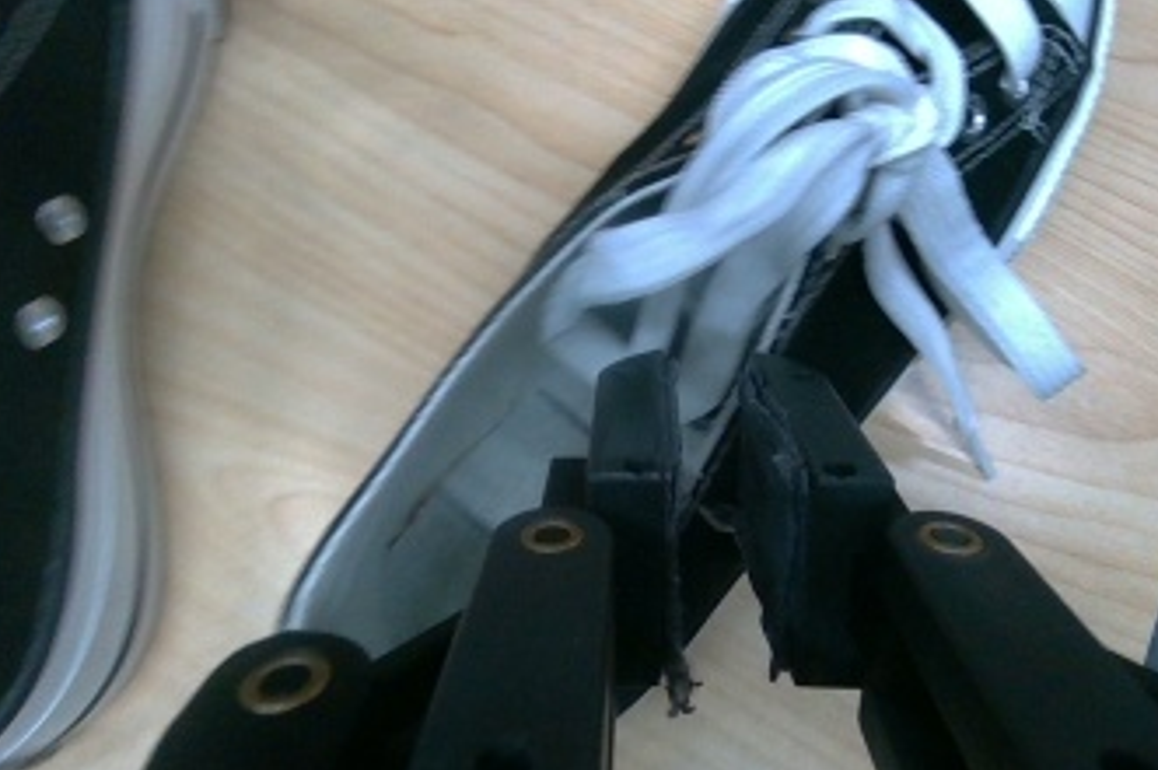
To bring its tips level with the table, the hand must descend 73 millimeters.
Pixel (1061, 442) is 0 millimeters above the table.
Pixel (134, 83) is 28 millimeters above the table.
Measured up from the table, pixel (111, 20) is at 35 millimeters.
